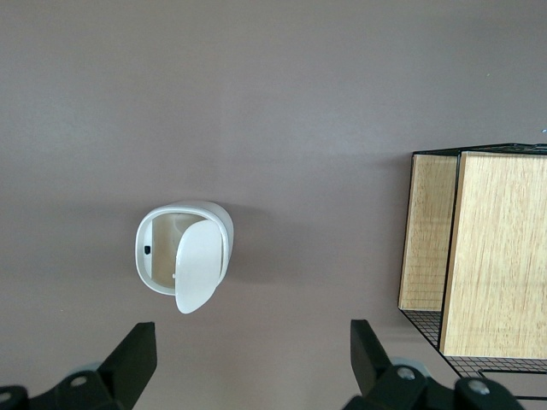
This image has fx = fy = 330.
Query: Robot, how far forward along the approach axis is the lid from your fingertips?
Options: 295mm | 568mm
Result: 295mm
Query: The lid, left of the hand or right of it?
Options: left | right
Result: left
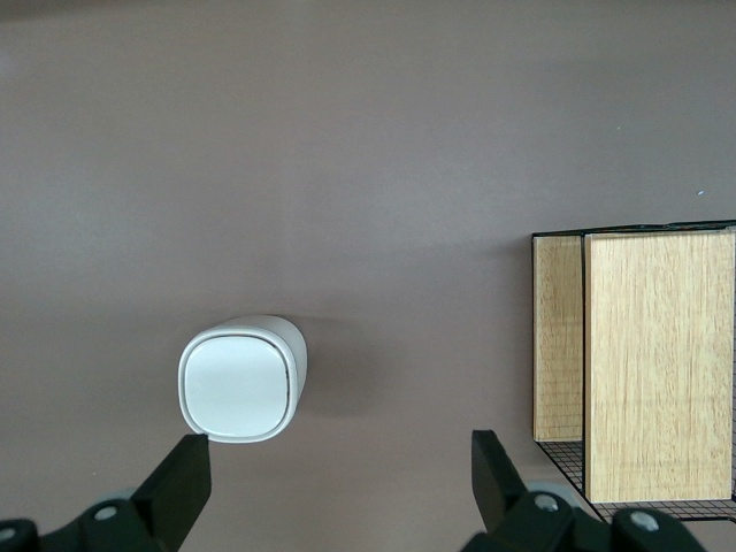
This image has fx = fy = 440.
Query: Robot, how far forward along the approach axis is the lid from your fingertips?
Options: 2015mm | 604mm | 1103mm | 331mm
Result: 331mm
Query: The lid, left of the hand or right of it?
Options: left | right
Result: left
